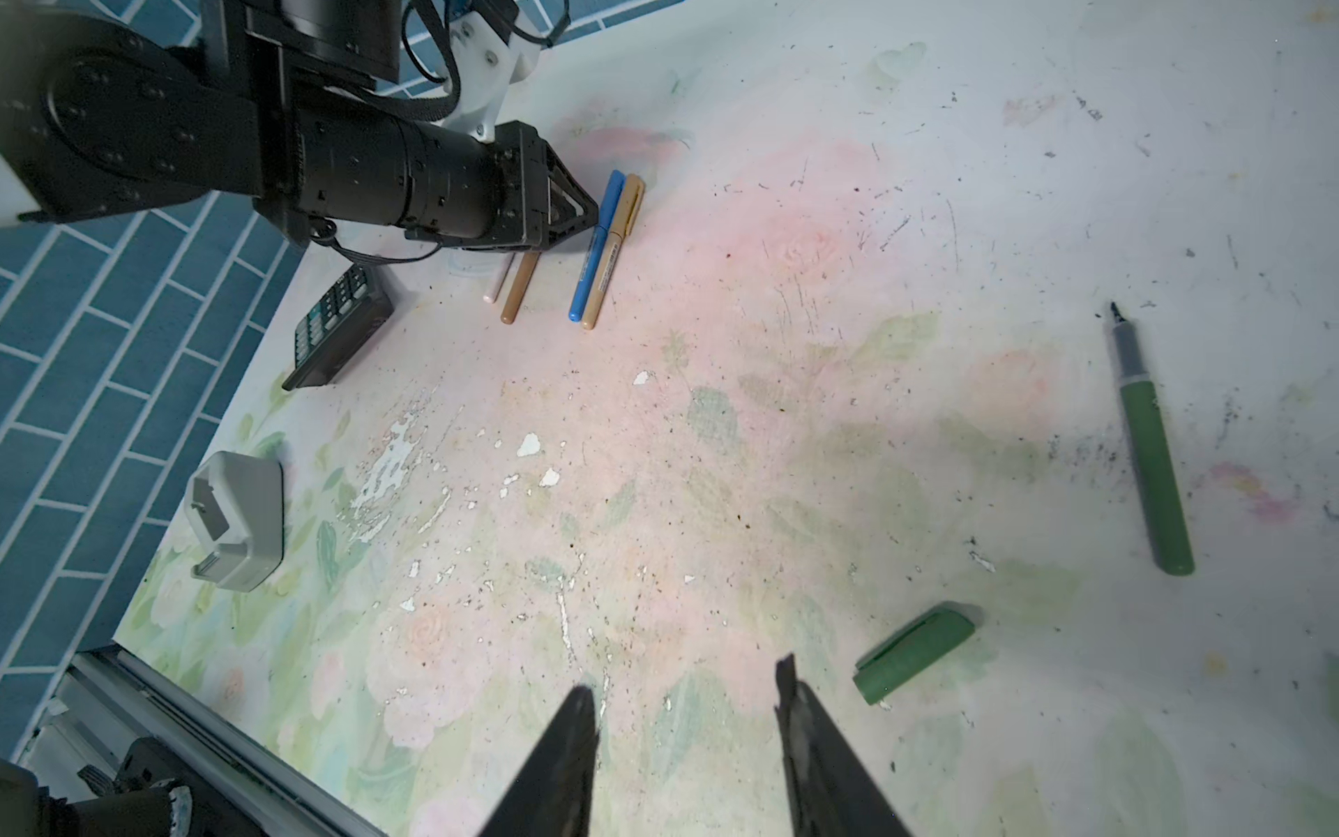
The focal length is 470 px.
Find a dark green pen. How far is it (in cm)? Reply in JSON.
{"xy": [1155, 475], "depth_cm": 20.5}
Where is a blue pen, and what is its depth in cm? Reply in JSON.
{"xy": [616, 176], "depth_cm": 41.2}
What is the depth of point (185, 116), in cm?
17.3
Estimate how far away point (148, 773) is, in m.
0.390
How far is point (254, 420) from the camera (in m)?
0.537
